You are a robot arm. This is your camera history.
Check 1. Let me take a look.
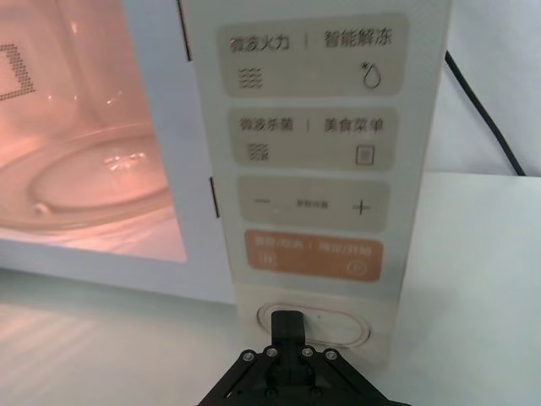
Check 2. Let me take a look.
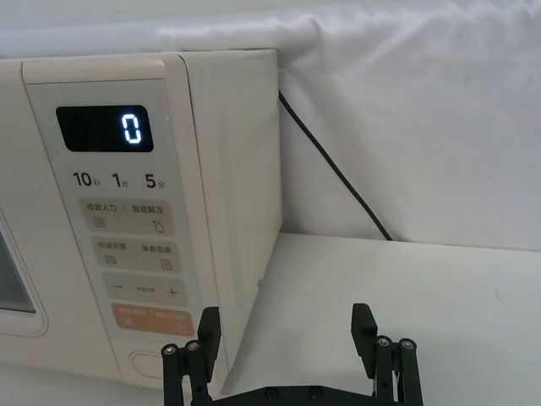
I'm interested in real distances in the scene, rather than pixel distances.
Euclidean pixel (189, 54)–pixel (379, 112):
28.8 centimeters
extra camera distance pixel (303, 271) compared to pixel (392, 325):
9.0 centimeters
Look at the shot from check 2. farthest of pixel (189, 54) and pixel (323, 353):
Pixel (323, 353)
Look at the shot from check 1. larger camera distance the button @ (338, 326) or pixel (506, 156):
Pixel (506, 156)
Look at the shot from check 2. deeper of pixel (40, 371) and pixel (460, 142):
Pixel (460, 142)
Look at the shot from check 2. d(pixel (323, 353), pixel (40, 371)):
25.6 centimeters
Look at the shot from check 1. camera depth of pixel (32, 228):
25.4 centimeters
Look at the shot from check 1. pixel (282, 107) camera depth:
11.3 centimeters
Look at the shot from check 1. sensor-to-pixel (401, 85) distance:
10.1 centimeters
